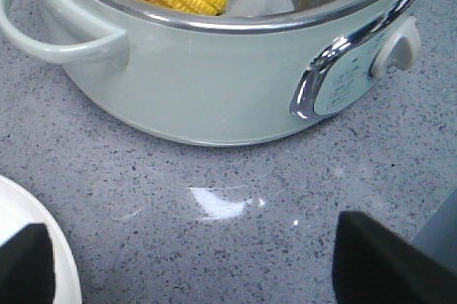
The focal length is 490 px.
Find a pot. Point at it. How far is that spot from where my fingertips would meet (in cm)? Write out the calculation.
Where the fingertips would meet: at (196, 248), depth ≈ 12.0 cm
Pot: at (317, 20), depth ≈ 23.0 cm
Ahead = object depth - fingertip depth = 23.0 - 12.0 = 11.0 cm
Right of the fingertips ≈ 5.7 cm
Down from the fingertips ≈ -7.9 cm
Total distance = √(ahead² + right² + down²) = √(11.0² + 5.7² + (-7.9)²) = 14.7 cm
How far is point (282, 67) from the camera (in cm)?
24.8
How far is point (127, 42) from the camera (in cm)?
24.2
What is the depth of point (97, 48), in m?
0.235
